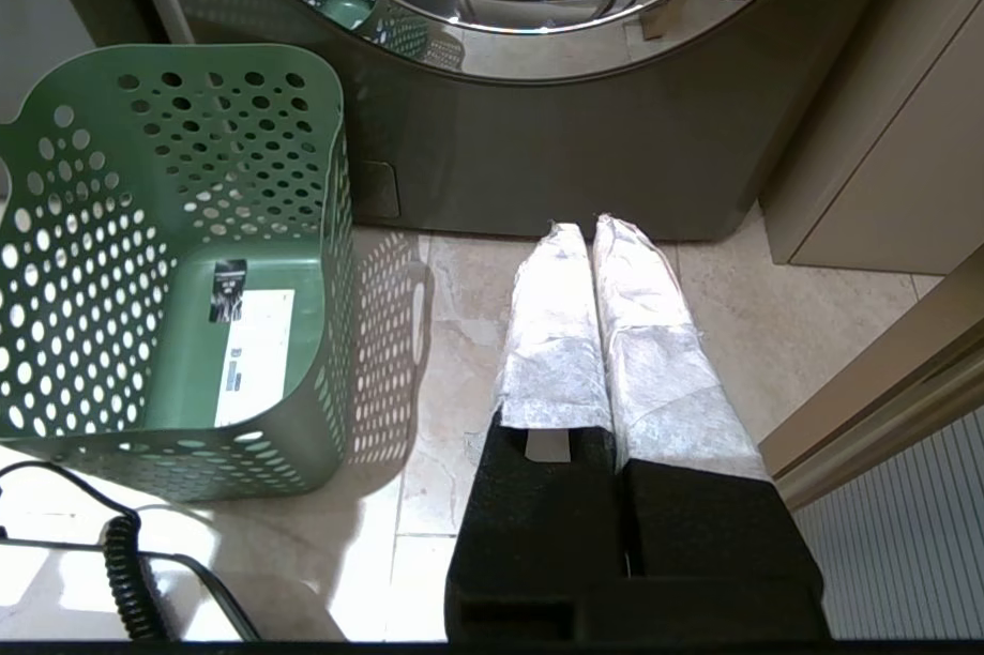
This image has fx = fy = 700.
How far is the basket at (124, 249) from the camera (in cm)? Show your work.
True size ~ 39.7 cm
Edges: (118, 46), (133, 487)
Size in the image = sqrt((133 - 118)**2 + (487 - 46)**2) = 441 px
Depth = focal length * true size / size in the image = 700 * 39.7 / 441 = 63.0 cm
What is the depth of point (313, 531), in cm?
71.5
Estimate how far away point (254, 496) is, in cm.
70.5
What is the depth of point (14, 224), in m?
0.57
